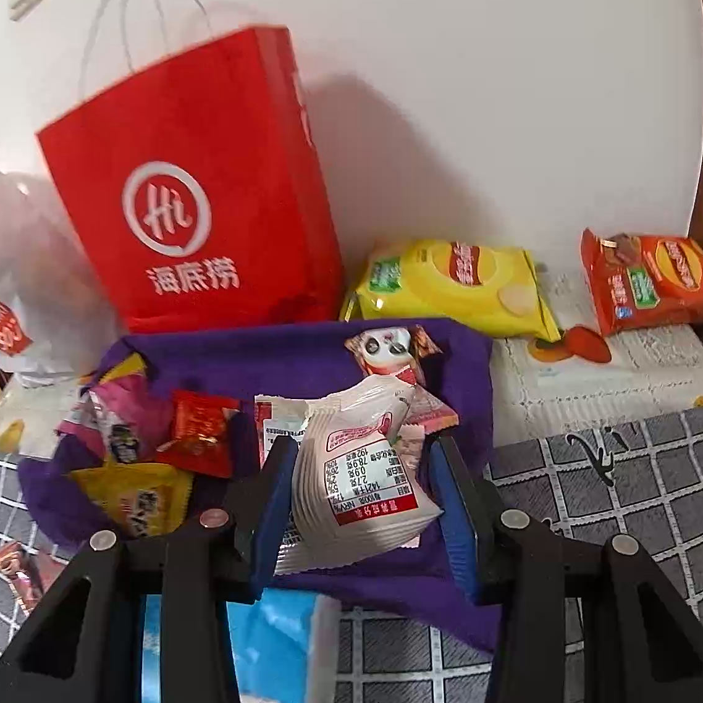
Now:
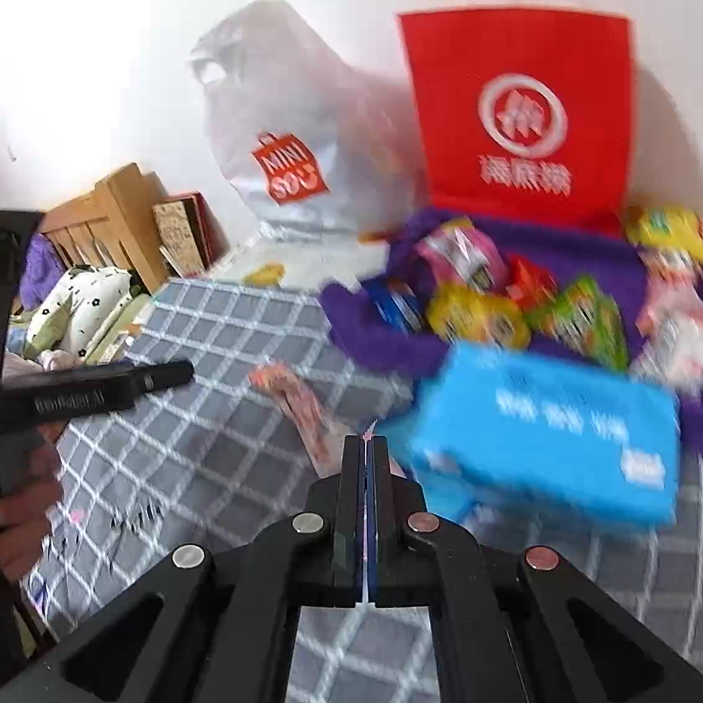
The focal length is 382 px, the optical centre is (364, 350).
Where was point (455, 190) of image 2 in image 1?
[140, 311]
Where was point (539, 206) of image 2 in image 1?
[219, 308]
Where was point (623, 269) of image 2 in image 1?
[331, 361]
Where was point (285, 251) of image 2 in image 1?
[26, 403]
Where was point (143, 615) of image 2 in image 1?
on the gripper
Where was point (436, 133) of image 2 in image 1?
[100, 255]
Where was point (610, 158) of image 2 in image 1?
[274, 229]
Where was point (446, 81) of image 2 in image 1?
[89, 195]
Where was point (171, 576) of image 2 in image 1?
on the gripper
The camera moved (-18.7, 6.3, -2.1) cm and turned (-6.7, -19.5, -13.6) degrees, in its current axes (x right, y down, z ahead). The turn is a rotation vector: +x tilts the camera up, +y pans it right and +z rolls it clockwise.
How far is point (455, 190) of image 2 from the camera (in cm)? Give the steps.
Match in image 1: (140, 311)
Lens distortion: too large to triangulate
Depth ~ 40.2 cm
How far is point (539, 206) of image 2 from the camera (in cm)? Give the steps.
Match in image 1: (219, 308)
Lens distortion: too large to triangulate
Depth ~ 35.8 cm
